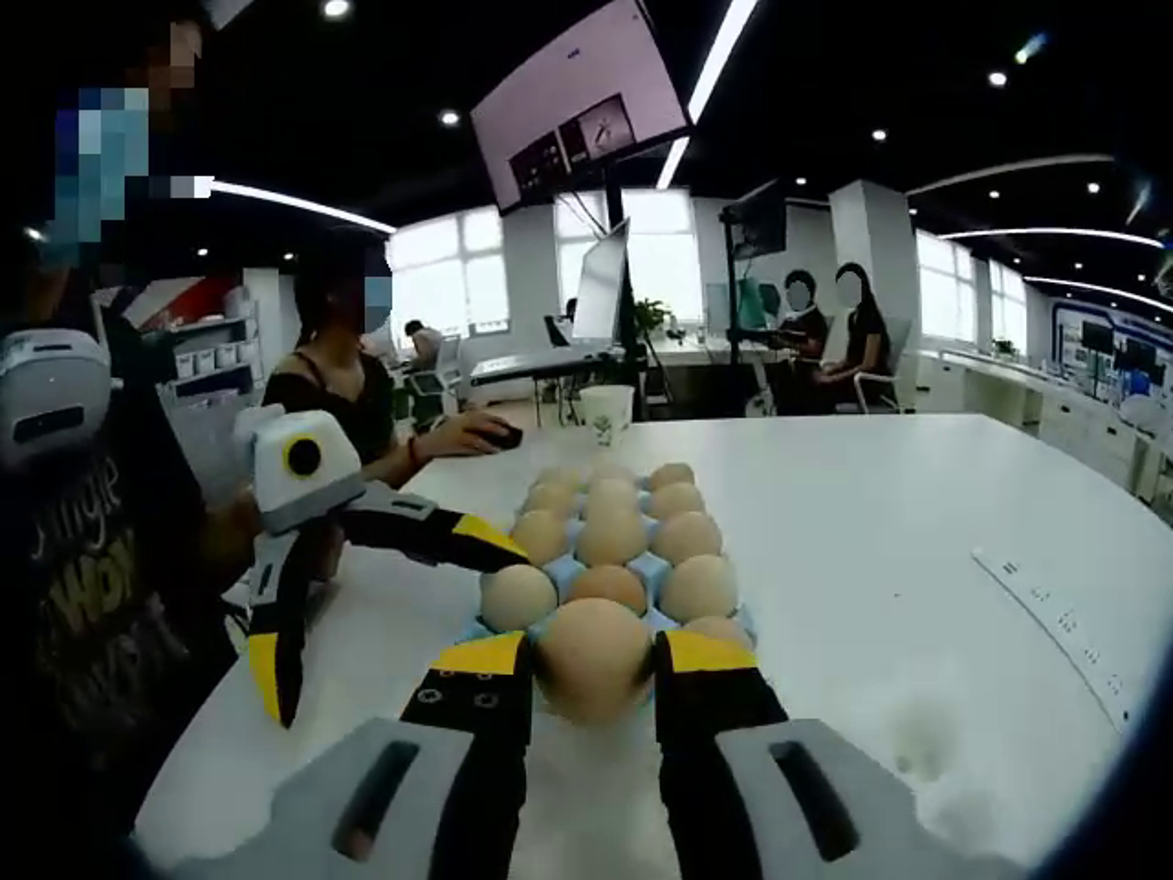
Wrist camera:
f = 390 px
Q1. How wide is the cup at (605,402) where the fingers would close on it? (in cm)
A1. 6.0

Q2. Tell me the distance from the viewpoint to the tan egg at (592,646). (in cm)
A2. 10.3

Q3. Estimate how far from the lens the cup at (605,402) is. (in cm)
A3. 48.0

